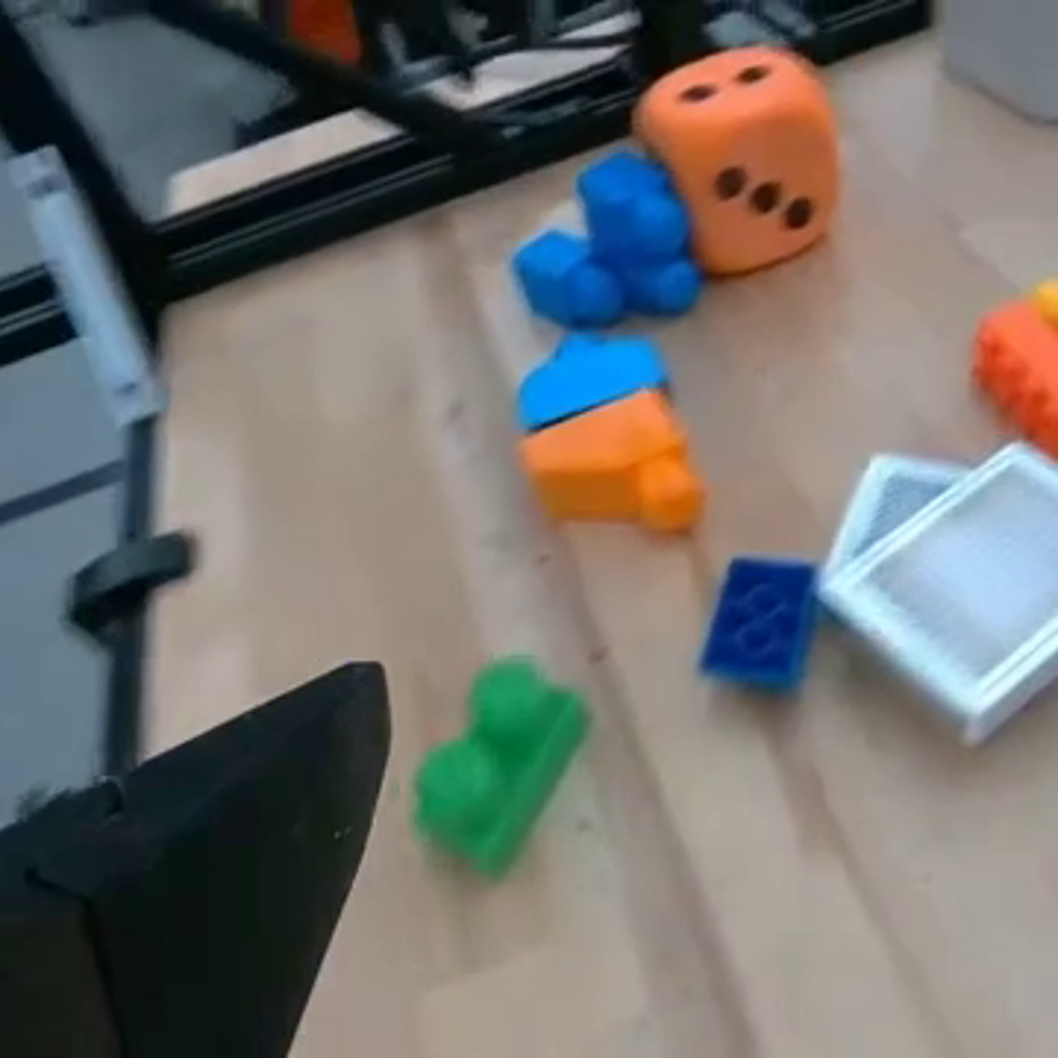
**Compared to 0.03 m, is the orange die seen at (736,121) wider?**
yes

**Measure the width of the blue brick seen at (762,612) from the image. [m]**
0.034

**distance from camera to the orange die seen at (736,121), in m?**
0.431

